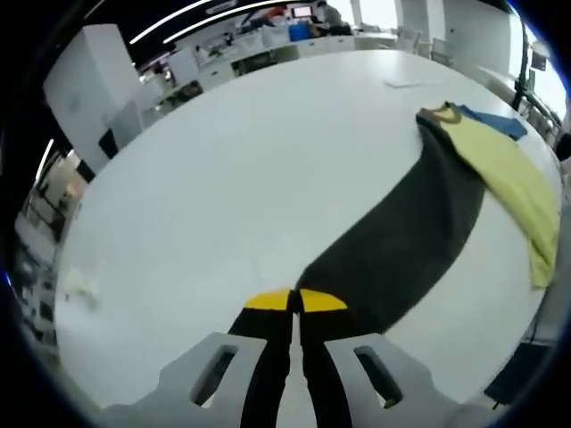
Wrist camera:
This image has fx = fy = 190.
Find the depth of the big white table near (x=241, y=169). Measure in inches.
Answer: Measured from the camera, the big white table near (x=241, y=169) is 11.3 inches away.
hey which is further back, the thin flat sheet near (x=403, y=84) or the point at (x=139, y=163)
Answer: Of the thin flat sheet near (x=403, y=84) and the point at (x=139, y=163), the one with the larger depth is the point at (x=139, y=163).
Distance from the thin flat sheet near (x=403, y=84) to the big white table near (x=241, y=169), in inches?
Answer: distance from the big white table near (x=241, y=169) to the thin flat sheet near (x=403, y=84) is roughly 20.2 inches
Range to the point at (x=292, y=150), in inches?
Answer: Looking through the camera, the point at (x=292, y=150) is about 11.3 inches away.
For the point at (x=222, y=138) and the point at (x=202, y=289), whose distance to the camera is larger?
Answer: Of the point at (x=222, y=138) and the point at (x=202, y=289), the more remote from the camera is the point at (x=222, y=138).
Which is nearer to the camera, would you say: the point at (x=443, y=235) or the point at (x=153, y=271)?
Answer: Of the point at (x=443, y=235) and the point at (x=153, y=271), the lower depth value goes to the point at (x=443, y=235).
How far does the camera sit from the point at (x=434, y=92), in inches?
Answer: From the viewpoint of this photo, the point at (x=434, y=92) is 13.9 inches away.
